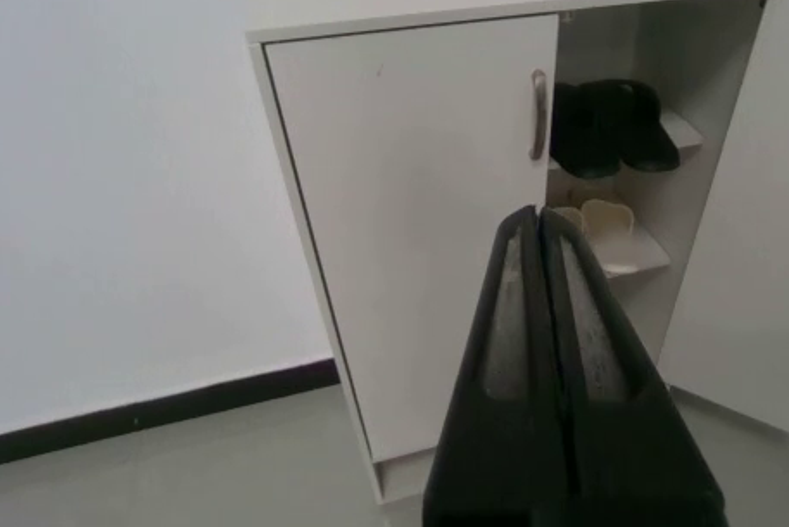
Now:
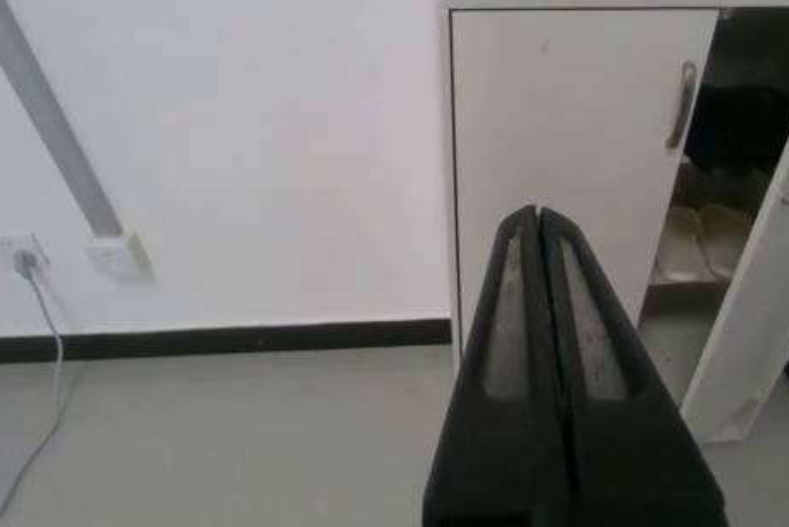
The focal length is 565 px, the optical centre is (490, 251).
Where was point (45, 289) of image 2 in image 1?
out of view
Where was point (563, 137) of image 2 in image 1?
[419, 163]
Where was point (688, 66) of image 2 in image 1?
[536, 74]
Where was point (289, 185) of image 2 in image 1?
[133, 246]
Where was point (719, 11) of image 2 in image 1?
[558, 15]
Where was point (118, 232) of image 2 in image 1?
out of view
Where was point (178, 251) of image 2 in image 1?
[9, 339]
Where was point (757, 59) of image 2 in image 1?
[612, 53]
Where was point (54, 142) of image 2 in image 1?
out of view
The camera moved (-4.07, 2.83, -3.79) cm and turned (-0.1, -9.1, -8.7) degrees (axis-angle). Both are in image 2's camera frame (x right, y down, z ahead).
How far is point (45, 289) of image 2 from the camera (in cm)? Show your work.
Same point in image 1: out of view, so can't triangulate
Depth ≈ 94.2 cm
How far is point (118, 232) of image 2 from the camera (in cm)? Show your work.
Same point in image 1: out of view, so can't triangulate
Depth ≈ 87.1 cm
